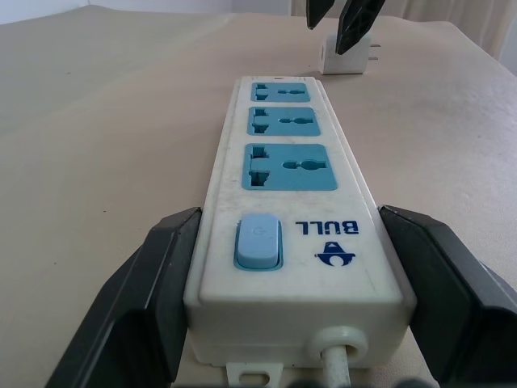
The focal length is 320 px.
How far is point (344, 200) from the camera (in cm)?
10.2
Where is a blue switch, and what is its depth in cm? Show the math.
Location: (259, 232)
Edges: (236, 242), (280, 242)
Size in the image = 280 - 236 = 44 px
True size ≈ 1.1 cm
Distance from the camera = focal length · true size / size in the image = 320 · 1.1 / 44 = 8.0 cm
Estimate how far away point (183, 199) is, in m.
0.158
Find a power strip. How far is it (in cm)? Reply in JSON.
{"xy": [296, 276], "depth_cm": 7.7}
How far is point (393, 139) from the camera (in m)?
0.213
